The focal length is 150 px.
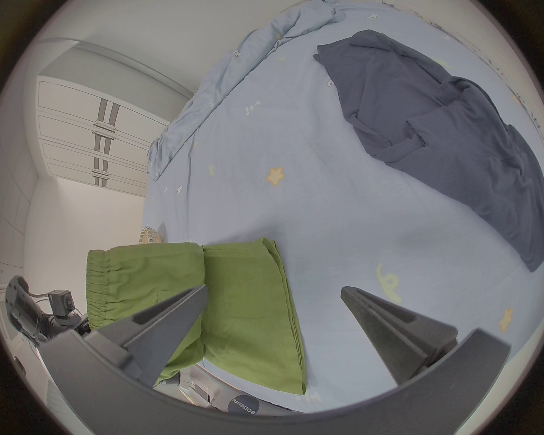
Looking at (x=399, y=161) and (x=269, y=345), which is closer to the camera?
(x=399, y=161)

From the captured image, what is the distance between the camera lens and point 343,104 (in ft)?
0.632

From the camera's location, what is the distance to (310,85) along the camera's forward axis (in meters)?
0.242

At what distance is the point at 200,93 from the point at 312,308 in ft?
2.867

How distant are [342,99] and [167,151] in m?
0.886

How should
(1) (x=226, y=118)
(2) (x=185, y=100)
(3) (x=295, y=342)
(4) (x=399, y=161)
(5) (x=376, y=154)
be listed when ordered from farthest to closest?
1. (2) (x=185, y=100)
2. (1) (x=226, y=118)
3. (3) (x=295, y=342)
4. (5) (x=376, y=154)
5. (4) (x=399, y=161)

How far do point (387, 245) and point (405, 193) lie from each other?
0.219 ft

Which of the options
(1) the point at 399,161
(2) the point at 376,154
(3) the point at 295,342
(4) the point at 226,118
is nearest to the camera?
(1) the point at 399,161

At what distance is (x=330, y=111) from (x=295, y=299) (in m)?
0.311

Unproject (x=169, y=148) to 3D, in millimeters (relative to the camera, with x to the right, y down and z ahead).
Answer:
(-580, -391, 681)

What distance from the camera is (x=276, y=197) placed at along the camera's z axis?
9.67 inches

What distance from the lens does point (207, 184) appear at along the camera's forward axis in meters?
0.389

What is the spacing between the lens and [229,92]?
0.454 m

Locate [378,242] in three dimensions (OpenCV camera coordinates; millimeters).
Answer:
(126, 30, 150)

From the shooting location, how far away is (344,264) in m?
0.168

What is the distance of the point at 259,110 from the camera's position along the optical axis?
31.9 cm

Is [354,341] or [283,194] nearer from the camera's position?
[354,341]

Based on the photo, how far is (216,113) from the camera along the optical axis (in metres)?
0.467

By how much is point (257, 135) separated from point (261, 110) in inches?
3.18

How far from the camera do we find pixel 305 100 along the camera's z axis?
0.243 metres

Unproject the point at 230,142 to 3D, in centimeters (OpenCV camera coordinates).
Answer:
(-11.0, -20.2, 36.0)

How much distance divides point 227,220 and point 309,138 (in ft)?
0.748

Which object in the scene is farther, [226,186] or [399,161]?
[226,186]
